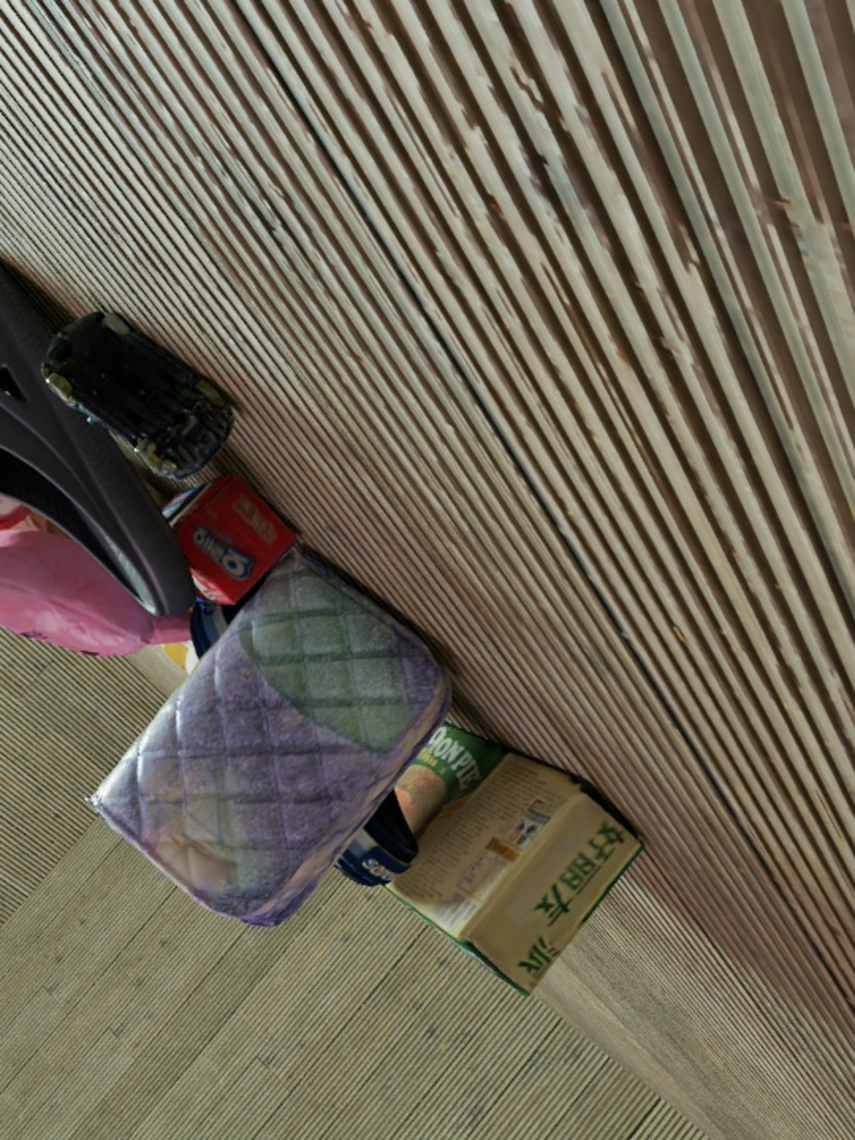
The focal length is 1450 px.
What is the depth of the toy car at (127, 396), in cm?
69.9
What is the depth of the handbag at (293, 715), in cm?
82.8
